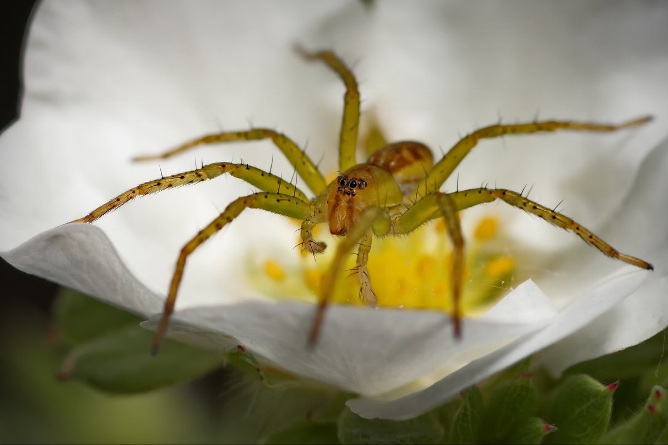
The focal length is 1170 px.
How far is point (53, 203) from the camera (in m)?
0.045
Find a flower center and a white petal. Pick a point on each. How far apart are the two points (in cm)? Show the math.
Flower center: at (402, 271), depth ≈ 5.2 cm
White petal: at (286, 324), depth ≈ 3.5 cm
Gap in the image plane ≈ 0.5 cm
Depth gap = 5.2 − 3.5 = 1.7 cm
Straight-line distance = √(gap in the image plane² + depth gap²) = √(0.5² + 1.7²) = 1.8 cm
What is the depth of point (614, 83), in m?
0.050
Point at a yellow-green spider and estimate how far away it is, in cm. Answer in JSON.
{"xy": [360, 196], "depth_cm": 5.0}
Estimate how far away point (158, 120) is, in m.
0.052
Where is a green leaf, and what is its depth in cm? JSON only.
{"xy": [134, 361], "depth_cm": 4.5}
